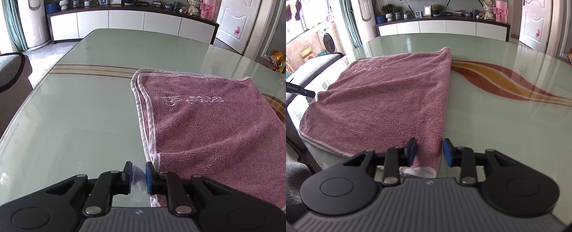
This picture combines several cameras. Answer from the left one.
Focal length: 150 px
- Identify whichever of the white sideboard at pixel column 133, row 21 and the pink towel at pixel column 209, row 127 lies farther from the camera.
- The white sideboard
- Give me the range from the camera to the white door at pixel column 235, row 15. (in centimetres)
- 174.4 centimetres
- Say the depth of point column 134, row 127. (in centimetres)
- 23.1 centimetres
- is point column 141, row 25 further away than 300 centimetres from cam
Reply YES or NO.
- NO
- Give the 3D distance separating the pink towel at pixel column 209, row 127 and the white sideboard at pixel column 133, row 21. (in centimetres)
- 152.2 centimetres
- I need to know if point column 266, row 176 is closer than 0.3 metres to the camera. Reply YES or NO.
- YES
